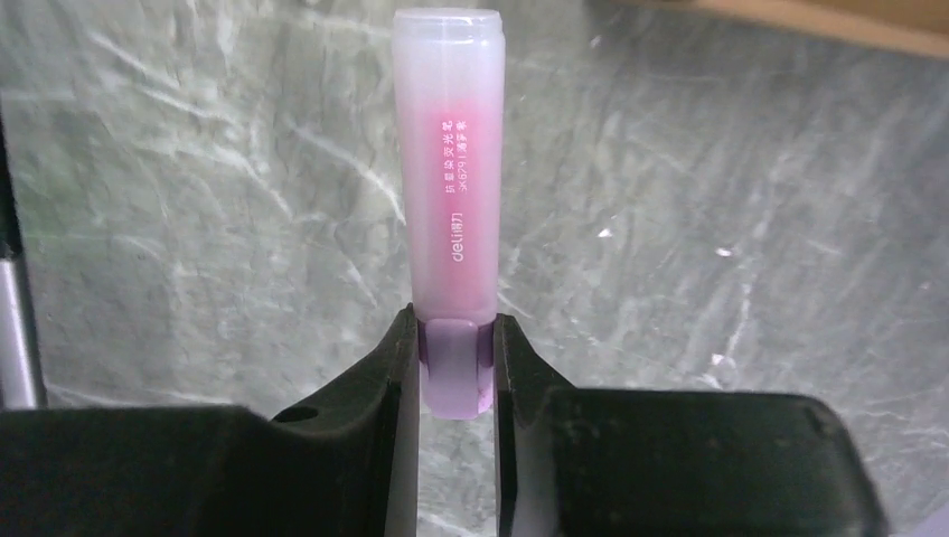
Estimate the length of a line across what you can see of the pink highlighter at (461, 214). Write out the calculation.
Actual size ≈ 2.2 cm
Opposite edges: (406, 214), (498, 214)
Apparent size = 498 − 406 = 92 px
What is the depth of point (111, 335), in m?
0.187
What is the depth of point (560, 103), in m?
0.179
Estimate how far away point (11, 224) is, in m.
0.159
